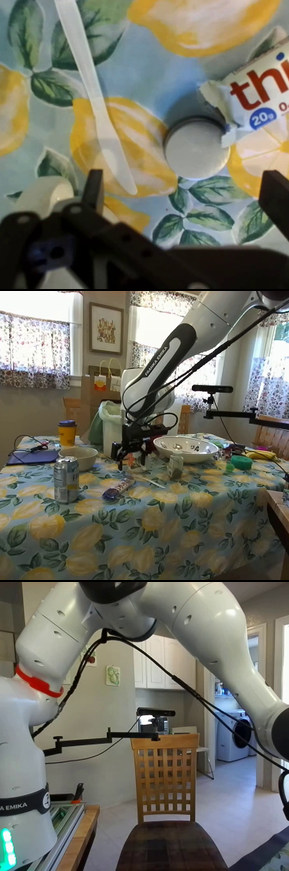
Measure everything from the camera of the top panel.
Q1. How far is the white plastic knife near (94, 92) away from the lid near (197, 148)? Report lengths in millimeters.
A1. It comes to 77 mm.

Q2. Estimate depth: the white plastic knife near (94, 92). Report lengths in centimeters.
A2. I'd estimate 19.1 cm.

